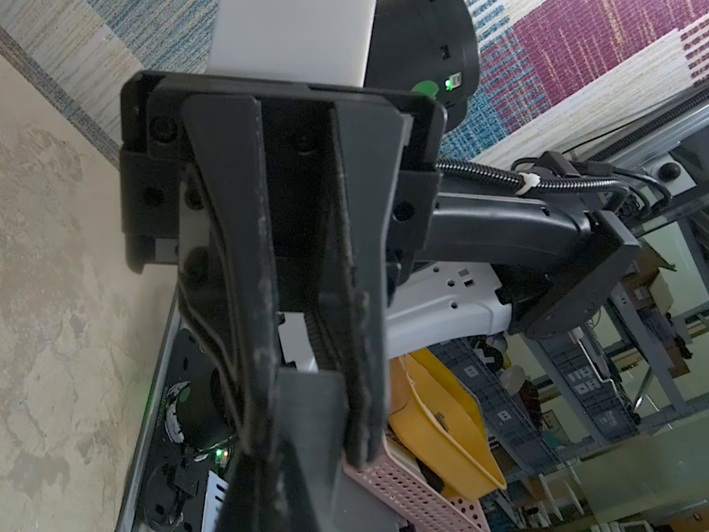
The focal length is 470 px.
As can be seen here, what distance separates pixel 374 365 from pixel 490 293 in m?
0.338

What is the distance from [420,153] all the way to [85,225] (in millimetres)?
453

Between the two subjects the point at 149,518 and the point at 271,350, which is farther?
the point at 149,518

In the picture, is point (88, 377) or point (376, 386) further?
point (88, 377)

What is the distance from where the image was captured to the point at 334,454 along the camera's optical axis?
3.48 inches

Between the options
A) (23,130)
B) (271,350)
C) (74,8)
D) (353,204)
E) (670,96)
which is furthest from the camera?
(670,96)

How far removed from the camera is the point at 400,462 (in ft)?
2.450

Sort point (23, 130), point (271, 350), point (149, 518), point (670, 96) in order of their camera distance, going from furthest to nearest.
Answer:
point (670, 96), point (23, 130), point (149, 518), point (271, 350)

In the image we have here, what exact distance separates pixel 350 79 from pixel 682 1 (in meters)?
0.673

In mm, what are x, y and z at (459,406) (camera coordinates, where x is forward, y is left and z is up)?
(957, -177, -232)

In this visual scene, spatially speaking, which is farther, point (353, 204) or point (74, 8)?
point (74, 8)

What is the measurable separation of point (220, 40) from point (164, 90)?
2.3 centimetres

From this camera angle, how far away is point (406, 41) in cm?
20.4

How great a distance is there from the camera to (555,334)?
0.419 metres

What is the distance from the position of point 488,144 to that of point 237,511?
2.278 ft

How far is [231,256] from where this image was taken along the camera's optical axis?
0.088m

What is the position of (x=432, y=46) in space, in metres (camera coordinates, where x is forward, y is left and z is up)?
(0.207, -0.033, 0.091)

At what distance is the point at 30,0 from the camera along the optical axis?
0.485 m

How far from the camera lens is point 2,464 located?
313mm

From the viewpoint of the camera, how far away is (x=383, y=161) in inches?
4.50

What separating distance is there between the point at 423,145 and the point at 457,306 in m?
0.269

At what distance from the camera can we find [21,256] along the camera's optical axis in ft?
1.278

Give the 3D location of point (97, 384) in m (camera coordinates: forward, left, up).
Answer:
(0.413, 0.237, -0.102)
